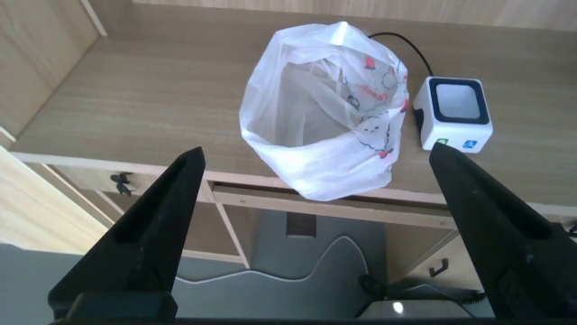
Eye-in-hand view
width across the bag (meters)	0.250
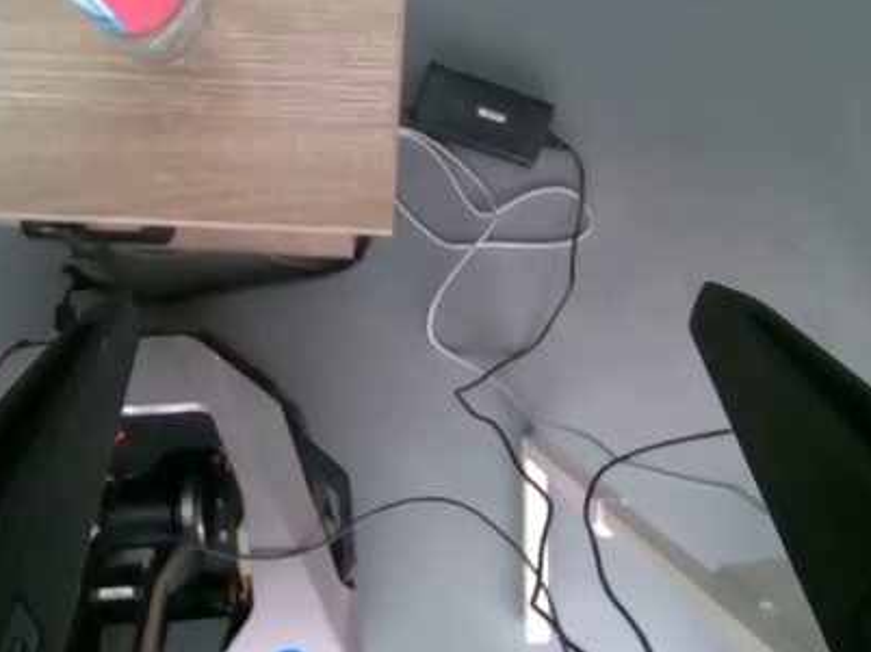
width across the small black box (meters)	0.096
